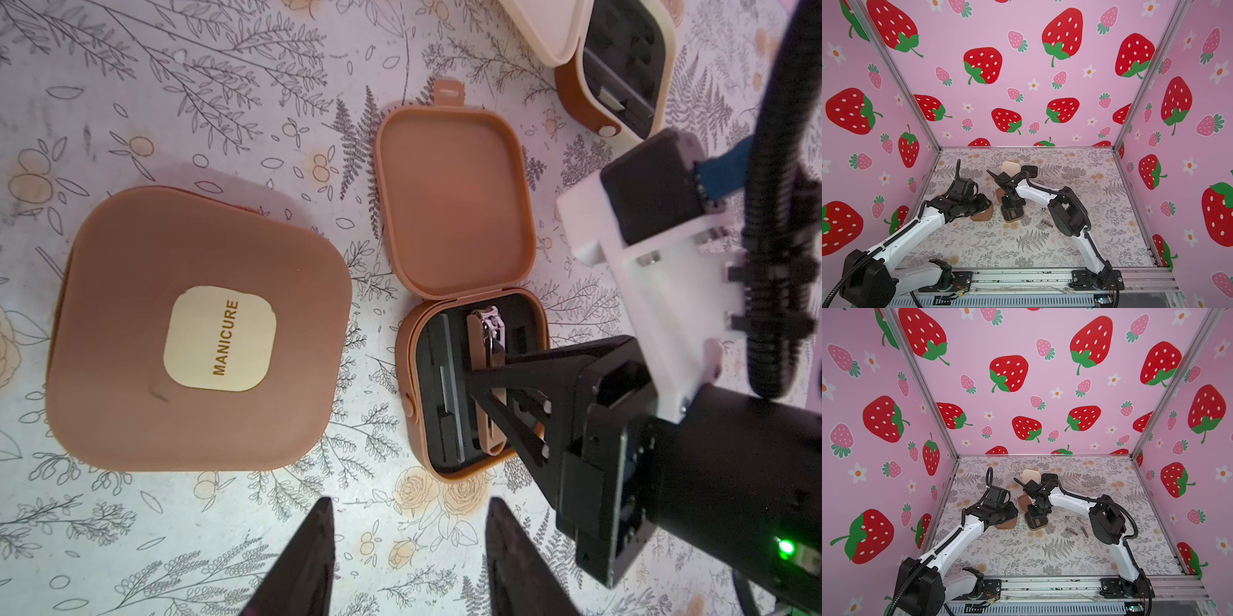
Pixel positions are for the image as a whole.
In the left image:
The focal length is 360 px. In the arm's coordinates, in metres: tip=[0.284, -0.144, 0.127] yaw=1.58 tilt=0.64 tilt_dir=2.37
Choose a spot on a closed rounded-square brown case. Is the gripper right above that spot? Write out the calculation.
Closed rounded-square brown case: at (197, 329)
Spot straight below the gripper: (330, 415)
Offset right in the picture: about -0.054 m
Offset up in the picture: about 0.040 m
Picture right, in the arm's axes = (cos(yaw), sin(yaw)) = (cos(1.58), sin(1.58)) = (-0.009, 1.000)
Picture up, in the arm's axes = (-sin(yaw), cos(yaw)) = (-1.000, -0.009)
Move = offset right * picture right + offset up * picture up = -0.054 * (-0.009, 1.000) + 0.040 * (-1.000, -0.009) = (-0.040, -0.054) m
Goal = tip + move = (0.284, -0.144) + (-0.040, -0.054) = (0.244, -0.198) m
Distance to move = sqrt((-0.040)^2 + (-0.054)^2) = 0.067 m
Lined up (within 0.02 m)? 0.067 >= 0.02, so no
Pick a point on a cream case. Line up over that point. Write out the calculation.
Cream case: at (540, 9)
Spot straight below the gripper: (330, 415)
Offset right in the picture: about 0.129 m
Offset up in the picture: about 0.218 m
Picture right, in the arm's axes = (cos(yaw), sin(yaw)) = (cos(1.58), sin(1.58)) = (-0.009, 1.000)
Picture up, in the arm's axes = (-sin(yaw), cos(yaw)) = (-1.000, -0.009)
Move = offset right * picture right + offset up * picture up = 0.129 * (-0.009, 1.000) + 0.218 * (-1.000, -0.009) = (-0.219, 0.127) m
Goal = tip + move = (0.284, -0.144) + (-0.219, 0.127) = (0.065, -0.017) m
Distance to move = sqrt((-0.219)^2 + 0.127^2) = 0.253 m
Already lined up (within 0.02 m)? 0.253 >= 0.02, so no
